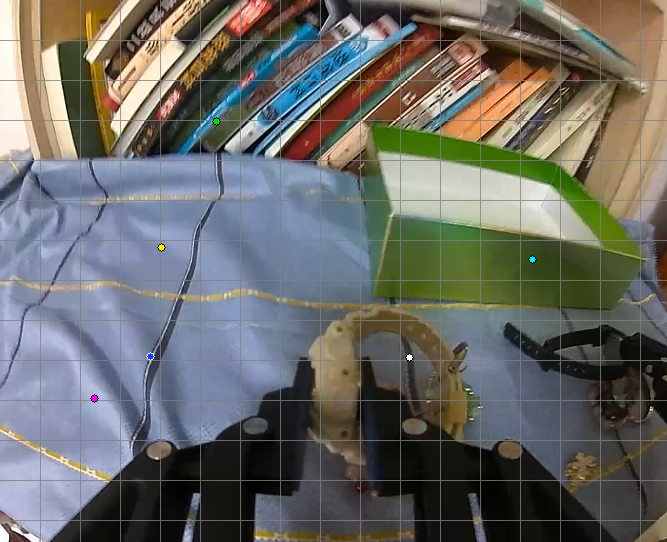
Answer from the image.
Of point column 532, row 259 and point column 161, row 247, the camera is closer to point column 532, row 259.
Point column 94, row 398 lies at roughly 146 mm from the camera.
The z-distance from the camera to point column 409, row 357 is 198 mm.
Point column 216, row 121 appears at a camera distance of 325 mm.
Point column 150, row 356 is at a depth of 178 mm.
